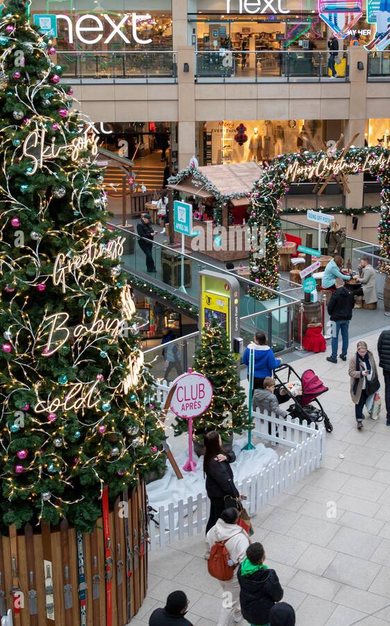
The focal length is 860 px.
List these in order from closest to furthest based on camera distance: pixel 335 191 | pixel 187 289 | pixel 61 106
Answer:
pixel 61 106 → pixel 187 289 → pixel 335 191

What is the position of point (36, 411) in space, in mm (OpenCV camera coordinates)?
(-1336, 831, 7390)

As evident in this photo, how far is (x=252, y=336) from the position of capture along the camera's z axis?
15189mm

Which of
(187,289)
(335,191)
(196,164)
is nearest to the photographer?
(187,289)

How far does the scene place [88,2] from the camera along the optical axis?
95.5 ft

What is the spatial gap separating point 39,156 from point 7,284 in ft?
3.59

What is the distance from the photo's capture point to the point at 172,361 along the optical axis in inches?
538

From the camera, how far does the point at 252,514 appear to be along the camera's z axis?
33.6 feet

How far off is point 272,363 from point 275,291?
13.3 feet

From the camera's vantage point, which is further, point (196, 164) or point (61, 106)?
point (196, 164)

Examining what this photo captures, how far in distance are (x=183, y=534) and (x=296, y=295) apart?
27.6 feet

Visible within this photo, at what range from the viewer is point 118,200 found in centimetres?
2727

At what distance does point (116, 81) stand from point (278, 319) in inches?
563

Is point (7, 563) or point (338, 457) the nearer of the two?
point (7, 563)

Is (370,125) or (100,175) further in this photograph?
(370,125)

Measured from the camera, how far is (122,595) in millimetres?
8181

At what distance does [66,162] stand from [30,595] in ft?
12.2

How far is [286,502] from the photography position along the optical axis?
34.6 ft

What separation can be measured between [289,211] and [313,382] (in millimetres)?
15030

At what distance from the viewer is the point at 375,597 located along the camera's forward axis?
8.62 meters

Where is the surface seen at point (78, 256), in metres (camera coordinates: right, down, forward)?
(-0.99, -0.49, 7.42)

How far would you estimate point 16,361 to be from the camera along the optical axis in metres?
7.34

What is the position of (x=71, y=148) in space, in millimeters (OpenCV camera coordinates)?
(-1047, -1403, 7331)
